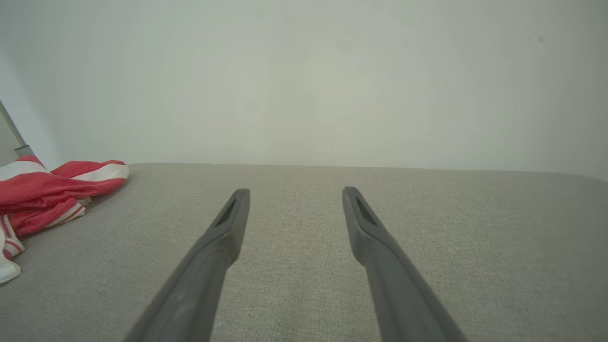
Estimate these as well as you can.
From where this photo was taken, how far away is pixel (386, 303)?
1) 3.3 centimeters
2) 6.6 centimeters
2
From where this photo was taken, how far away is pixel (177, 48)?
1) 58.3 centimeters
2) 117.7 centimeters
1
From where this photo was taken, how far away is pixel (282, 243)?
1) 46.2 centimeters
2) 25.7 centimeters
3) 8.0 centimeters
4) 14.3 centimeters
2
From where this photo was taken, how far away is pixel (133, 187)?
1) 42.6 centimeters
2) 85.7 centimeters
1
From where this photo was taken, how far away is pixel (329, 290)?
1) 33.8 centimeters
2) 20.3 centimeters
2
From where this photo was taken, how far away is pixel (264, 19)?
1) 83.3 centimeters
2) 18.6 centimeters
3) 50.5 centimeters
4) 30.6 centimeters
3
